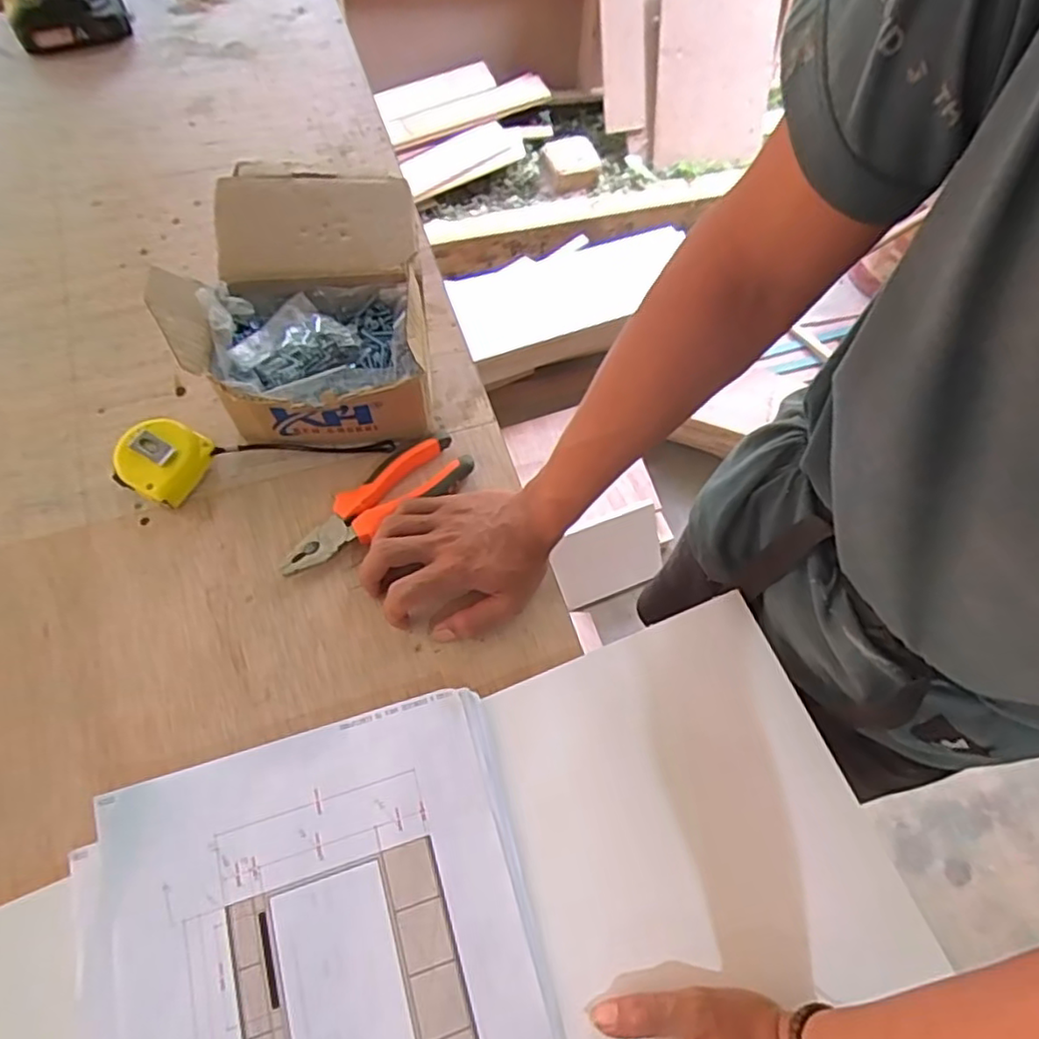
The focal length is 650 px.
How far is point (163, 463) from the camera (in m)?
0.522
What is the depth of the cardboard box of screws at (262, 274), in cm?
55.8
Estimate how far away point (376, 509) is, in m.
0.523
